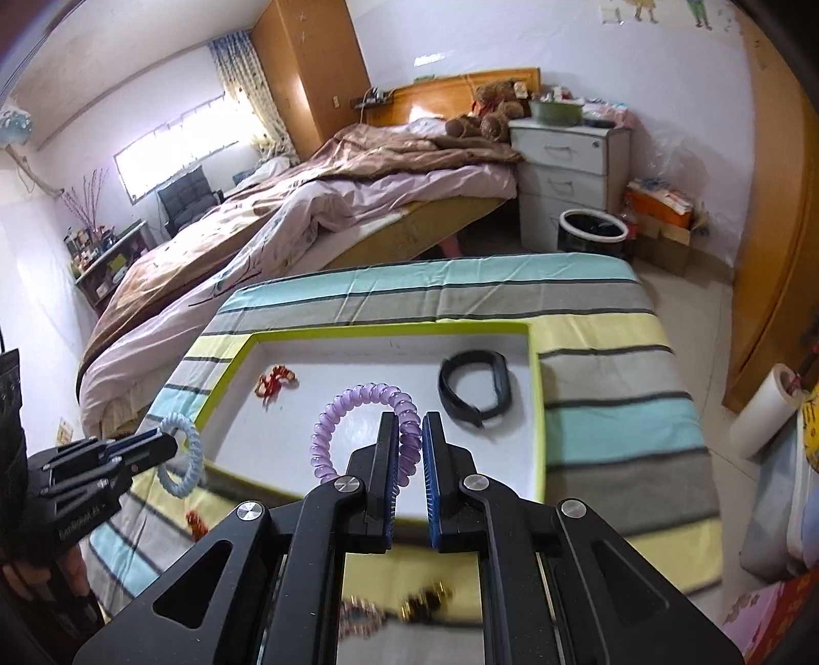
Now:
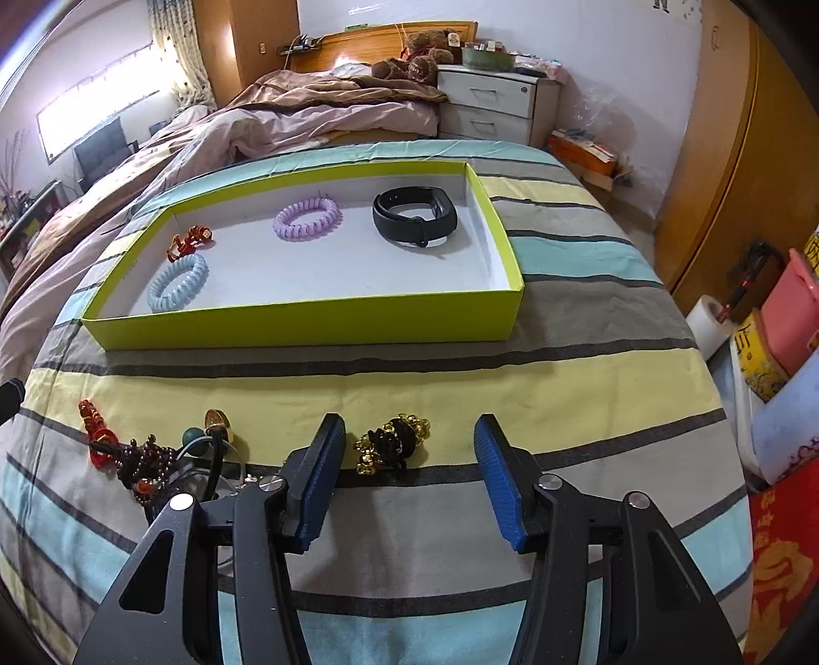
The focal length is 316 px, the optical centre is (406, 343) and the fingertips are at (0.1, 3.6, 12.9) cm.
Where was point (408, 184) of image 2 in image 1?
[472, 347]
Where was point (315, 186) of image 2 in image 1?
[387, 339]
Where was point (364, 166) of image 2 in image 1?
[431, 325]
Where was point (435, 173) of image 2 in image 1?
[498, 332]
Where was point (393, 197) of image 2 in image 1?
[458, 360]
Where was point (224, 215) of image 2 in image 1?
[306, 350]
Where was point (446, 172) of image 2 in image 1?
[509, 332]
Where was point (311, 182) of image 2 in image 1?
[384, 335]
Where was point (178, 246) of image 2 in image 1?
[264, 384]
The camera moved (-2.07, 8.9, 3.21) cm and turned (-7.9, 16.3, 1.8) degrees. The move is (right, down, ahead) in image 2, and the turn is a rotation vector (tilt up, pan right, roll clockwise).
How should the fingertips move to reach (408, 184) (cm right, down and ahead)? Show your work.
In image 1: (472, 347)
Lens distortion: too large to triangulate
Estimated depth: about 22.3 cm
Right of the camera: about 0.1 cm
Down from the camera: about -12.4 cm
From the fingertips = (right, down, depth) - fingertips = (0.1, -12.4, 22.3) - (0.1, 3.6, 12.9) = (0.0, -16.0, 9.4) cm
Between the fingers? no
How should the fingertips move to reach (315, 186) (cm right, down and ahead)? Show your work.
In image 1: (387, 339)
Lens distortion: too large to triangulate
Estimated depth: about 22.5 cm
Right of the camera: about -7.4 cm
Down from the camera: about -12.7 cm
From the fingertips = (right, down, depth) - fingertips = (-7.4, -12.7, 22.5) - (0.1, 3.6, 12.9) = (-7.5, -16.3, 9.6) cm
Between the fingers? no
